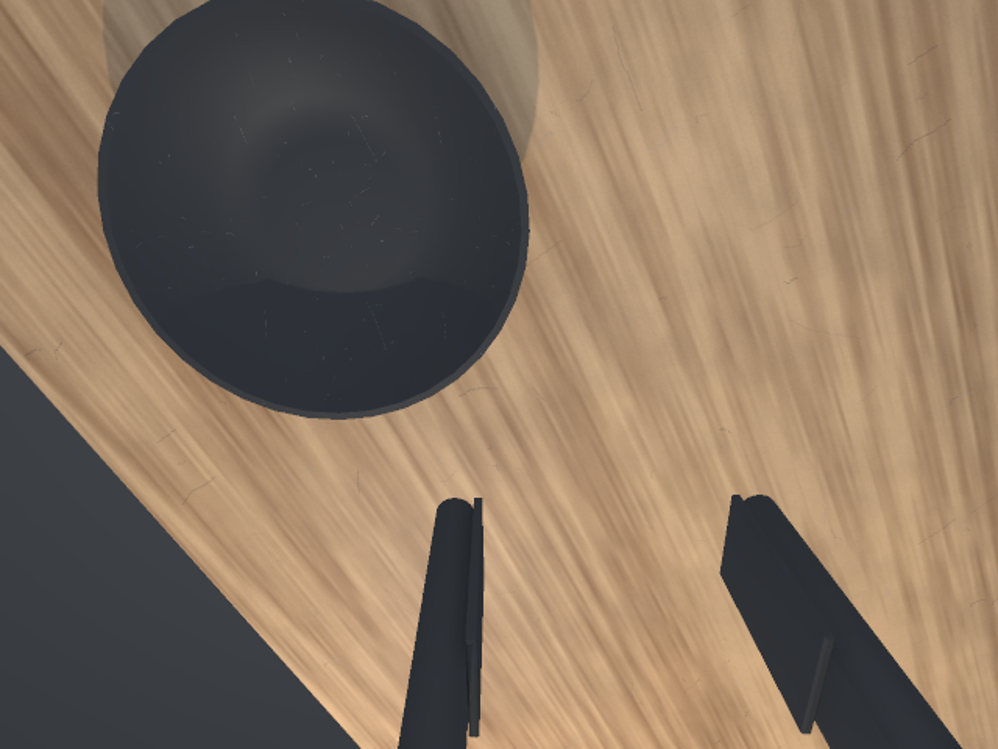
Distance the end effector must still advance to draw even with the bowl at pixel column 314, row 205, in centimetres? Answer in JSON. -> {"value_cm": 16.2}
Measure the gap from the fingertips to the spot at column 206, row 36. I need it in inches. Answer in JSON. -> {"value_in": 7.8}
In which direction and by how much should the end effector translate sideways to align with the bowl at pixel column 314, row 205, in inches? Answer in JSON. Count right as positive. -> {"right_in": -3.6}
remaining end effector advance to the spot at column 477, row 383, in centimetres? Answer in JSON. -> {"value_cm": 17.0}
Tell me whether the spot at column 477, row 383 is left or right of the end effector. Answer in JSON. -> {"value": "left"}
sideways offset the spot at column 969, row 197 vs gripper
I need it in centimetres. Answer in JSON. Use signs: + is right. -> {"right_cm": 18.3}
